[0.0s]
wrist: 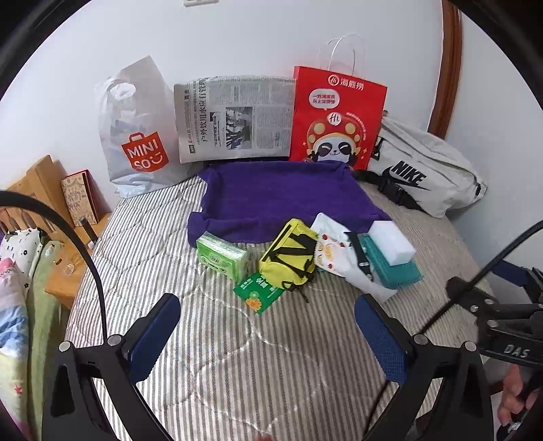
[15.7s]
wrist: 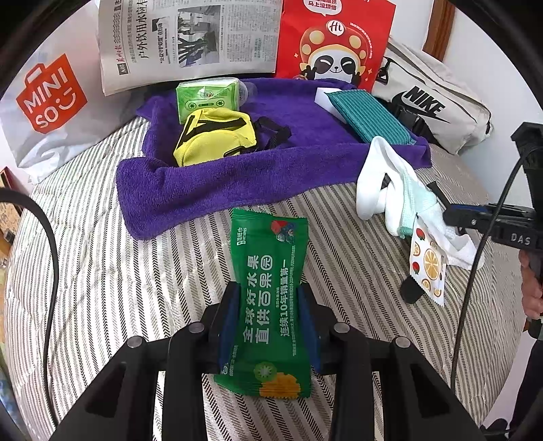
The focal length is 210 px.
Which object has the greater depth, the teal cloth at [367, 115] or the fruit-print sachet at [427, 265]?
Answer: teal cloth
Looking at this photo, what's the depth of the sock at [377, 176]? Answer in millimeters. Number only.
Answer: 164
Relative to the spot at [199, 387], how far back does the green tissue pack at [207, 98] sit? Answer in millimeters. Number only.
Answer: 139
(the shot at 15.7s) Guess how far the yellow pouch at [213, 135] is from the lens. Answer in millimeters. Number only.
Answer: 144
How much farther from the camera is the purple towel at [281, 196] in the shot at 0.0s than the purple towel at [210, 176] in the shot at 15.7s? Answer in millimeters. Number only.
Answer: 305
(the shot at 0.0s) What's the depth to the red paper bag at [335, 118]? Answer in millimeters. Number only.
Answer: 426
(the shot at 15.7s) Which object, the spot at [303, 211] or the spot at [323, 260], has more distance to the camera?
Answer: spot at [303, 211]
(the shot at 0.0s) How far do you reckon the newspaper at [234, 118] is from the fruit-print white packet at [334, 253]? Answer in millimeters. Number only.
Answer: 357
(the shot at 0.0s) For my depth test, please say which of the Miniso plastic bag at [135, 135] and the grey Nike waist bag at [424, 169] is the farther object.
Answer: grey Nike waist bag
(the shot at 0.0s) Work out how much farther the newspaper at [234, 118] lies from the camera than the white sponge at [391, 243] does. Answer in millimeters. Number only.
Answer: 120
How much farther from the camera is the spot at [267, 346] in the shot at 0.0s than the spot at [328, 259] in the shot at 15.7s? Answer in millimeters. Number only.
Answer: 87
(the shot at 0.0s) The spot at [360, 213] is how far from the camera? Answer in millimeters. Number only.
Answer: 409
